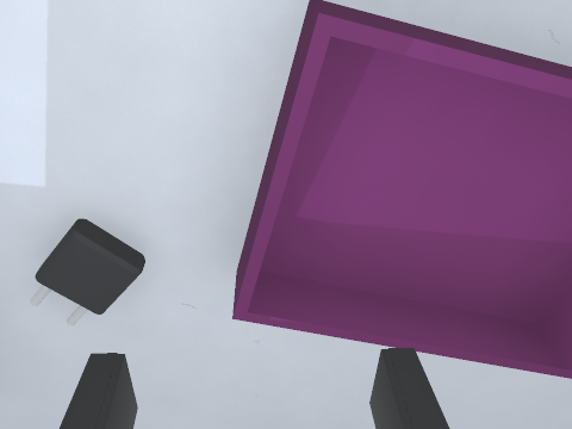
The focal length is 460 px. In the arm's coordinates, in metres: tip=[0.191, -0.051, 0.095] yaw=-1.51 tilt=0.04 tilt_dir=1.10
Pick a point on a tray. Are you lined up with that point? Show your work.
Tray: pixel (448, 198)
Going straight down, the gripper lands at: (260, 164)
Gap right in the image ≈ 0.076 m
Gap up in the image ≈ -0.014 m
Image right, in the arm's axes = (cos(yaw), sin(yaw)) = (cos(-1.51), sin(-1.51)) = (0.061, -0.998)
Image up, in the arm's axes = (-sin(yaw), cos(yaw)) = (0.998, 0.061)
Move = gap right × image right + gap up × image up = 0.076 × (0.061, -0.998) + (-0.014) × (0.998, 0.061) = (-0.009, -0.077) m
New position = tip + move = (0.191, -0.051) + (-0.009, -0.077) = (0.182, -0.128) m
Length of the move = √((-0.009)² + (-0.077)²) = 0.078 m
Lined up (within 0.02 m)? 0.078 ≥ 0.02, so no
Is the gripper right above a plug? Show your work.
Plug: pixel (88, 269)
Going straight down, the gripper lands at: (260, 164)
Gap right in the image ≈ -0.074 m
Gap up in the image ≈ -0.044 m
Image right, in the arm's axes = (cos(yaw), sin(yaw)) = (cos(-1.51), sin(-1.51)) = (0.061, -0.998)
Image up, in the arm's axes = (-sin(yaw), cos(yaw)) = (0.998, 0.061)
Move = gap right × image right + gap up × image up = -0.074 × (0.061, -0.998) + (-0.044) × (0.998, 0.061) = (-0.048, 0.071) m
New position = tip + move = (0.191, -0.051) + (-0.048, 0.071) = (0.143, 0.020) m
Length of the move = √((-0.048)² + 0.071²) = 0.086 m
Lined up (within 0.02 m)? 0.086 ≥ 0.02, so no
